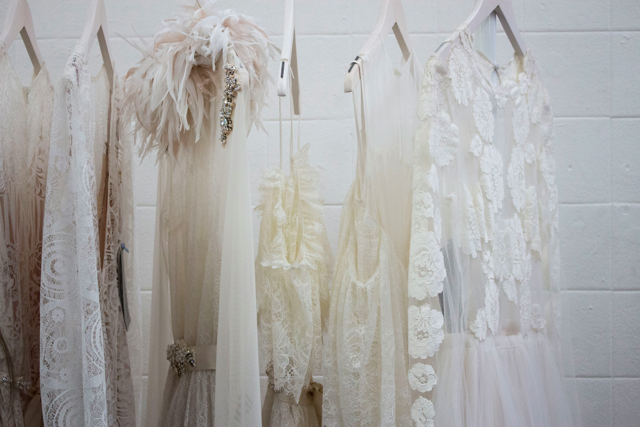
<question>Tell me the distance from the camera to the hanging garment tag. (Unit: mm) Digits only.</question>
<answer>1159</answer>
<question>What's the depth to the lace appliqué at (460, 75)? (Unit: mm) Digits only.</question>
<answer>1100</answer>
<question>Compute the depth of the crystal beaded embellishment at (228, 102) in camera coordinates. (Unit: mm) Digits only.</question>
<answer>1024</answer>
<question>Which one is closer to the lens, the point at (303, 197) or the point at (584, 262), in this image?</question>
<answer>point at (303, 197)</answer>
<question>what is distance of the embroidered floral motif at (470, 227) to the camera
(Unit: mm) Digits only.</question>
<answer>1073</answer>
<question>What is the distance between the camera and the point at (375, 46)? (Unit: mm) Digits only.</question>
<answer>1109</answer>
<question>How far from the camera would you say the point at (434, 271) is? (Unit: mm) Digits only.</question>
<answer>1006</answer>
